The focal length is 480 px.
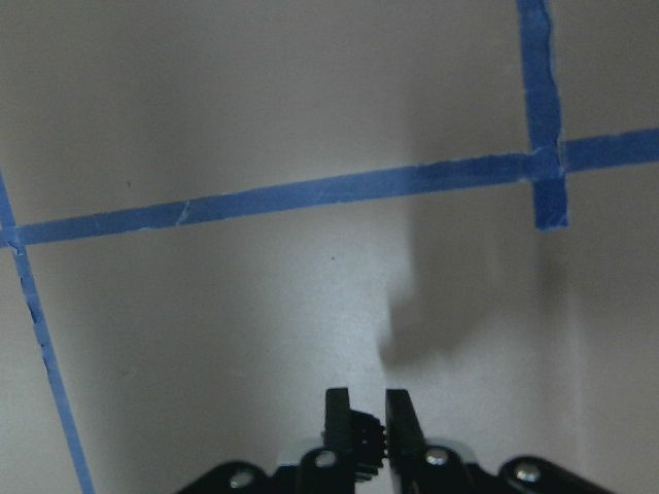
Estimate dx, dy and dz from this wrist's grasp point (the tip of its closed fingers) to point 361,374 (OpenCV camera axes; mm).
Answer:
(0, -7, 31)

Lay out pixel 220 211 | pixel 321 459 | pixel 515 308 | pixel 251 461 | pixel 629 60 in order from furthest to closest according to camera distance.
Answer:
pixel 251 461 > pixel 220 211 > pixel 515 308 > pixel 629 60 > pixel 321 459

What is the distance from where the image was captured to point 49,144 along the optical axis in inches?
8.52

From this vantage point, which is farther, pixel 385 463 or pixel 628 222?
pixel 385 463

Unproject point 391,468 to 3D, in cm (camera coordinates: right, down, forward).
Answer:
(1.7, 6.3, 13.6)

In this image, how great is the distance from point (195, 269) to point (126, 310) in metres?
0.046

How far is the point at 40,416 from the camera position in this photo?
10.33 inches

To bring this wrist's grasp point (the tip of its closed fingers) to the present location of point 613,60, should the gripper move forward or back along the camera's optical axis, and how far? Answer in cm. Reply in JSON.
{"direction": "back", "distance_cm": 2.0}

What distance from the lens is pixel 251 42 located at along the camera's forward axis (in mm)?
175

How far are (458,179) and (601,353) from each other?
0.075 m

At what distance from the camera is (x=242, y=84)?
0.180 m

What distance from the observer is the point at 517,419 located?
0.174m

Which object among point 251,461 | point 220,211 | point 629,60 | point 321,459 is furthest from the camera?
point 251,461

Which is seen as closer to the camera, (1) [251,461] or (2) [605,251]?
(2) [605,251]

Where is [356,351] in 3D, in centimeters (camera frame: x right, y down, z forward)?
(1.0, 4.1, 18.9)

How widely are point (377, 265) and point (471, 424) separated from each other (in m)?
0.070

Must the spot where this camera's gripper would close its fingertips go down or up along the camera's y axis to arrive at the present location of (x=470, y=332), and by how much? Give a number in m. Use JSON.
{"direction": "up", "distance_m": 0.027}

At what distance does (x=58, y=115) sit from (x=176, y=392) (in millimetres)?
136

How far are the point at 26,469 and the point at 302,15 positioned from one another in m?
0.293

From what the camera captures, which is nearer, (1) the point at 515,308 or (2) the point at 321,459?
(2) the point at 321,459

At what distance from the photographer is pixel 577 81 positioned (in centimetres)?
14.4

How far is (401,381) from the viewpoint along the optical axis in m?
0.186

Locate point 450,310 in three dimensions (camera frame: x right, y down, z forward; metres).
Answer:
(0.043, 0.023, 0.173)

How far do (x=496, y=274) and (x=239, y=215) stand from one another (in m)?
0.100

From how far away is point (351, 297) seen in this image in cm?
18.5

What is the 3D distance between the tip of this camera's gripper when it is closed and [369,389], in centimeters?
3.2

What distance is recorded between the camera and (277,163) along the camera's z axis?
0.598 feet
